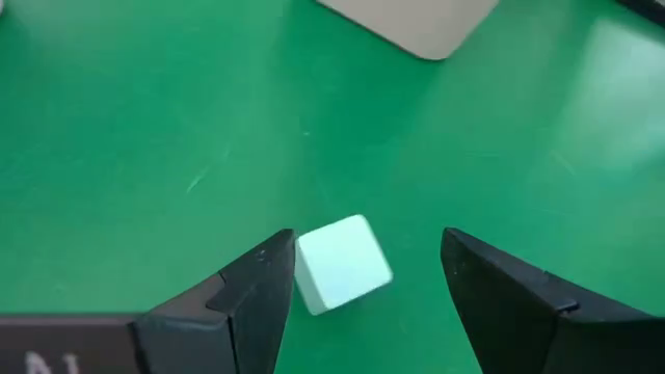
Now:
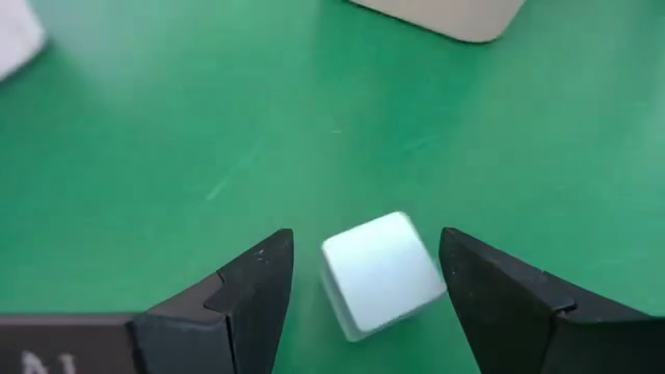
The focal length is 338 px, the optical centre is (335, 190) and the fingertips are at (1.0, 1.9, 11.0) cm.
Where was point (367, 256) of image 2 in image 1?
[334, 252]
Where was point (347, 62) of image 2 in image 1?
[314, 66]
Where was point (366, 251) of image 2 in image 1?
[334, 249]
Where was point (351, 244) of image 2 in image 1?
[322, 242]
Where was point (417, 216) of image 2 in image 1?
[370, 215]
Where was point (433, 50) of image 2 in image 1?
[393, 62]
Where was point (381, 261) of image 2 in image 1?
[345, 256]
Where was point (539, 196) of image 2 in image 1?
[467, 201]
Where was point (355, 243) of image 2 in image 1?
[325, 241]
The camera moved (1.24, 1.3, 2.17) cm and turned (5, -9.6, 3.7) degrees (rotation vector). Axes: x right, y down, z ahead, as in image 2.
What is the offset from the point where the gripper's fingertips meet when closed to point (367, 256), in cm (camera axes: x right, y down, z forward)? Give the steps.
Same point in image 1: (334, 252)
Lens distortion: small
With the camera's turn undone = (334, 252) rotated by (-5, 9.6, -3.7) degrees = (397, 282)
Disparity in x = 397 - 367 = 30 px
Pixels from centre = 397 - 335 = 62 px
Depth = (focal length * move right - pixels from centre * move ahead) / disparity = (338 * 1.24 - 62 * 2.17) / 30 = (419.12 - 134.54) / 30 = 284.58 / 30 = 9.5 cm
Right of the camera = (x - centre x) * depth / focal length = (367 - 335) * 9.5 / 338 = 0.9 cm
Down from the camera = (y - centre y) * depth / focal length = (256 - 190) * 9.5 / 338 = 1.9 cm
From the fingertips = (right, down, depth) - fingertips = (0.9, 1.9, 9.5) - (1.0, 1.9, 11.0) = (-0.1, 0.0, -1.5) cm
Between the fingers? yes
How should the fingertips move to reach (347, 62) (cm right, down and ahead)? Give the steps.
Same point in image 1: (314, 66)
Lens distortion: small
With the camera's turn undone = (314, 66) rotated by (-5, 9.6, -3.7) degrees = (364, 98)
Disparity in y = 98 - 62 = 36 px
Pixels from centre = 98 - 190 = -92 px
Depth = (focal length * move down - pixels from centre * move ahead) / disparity = (338 * 1.3 - (-92) * 2.17) / 36 = (439.4 - (-199.64)) / 36 = 639.04 / 36 = 17.8 cm
Right of the camera = (x - centre x) * depth / focal length = (347 - 335) * 17.8 / 338 = 0.6 cm
Down from the camera = (y - centre y) * depth / focal length = (62 - 190) * 17.8 / 338 = -6.7 cm
From the fingertips = (right, down, depth) - fingertips = (0.6, -6.7, 17.8) - (1.0, 1.9, 11.0) = (-0.4, -8.6, 6.8) cm
Between the fingers? no
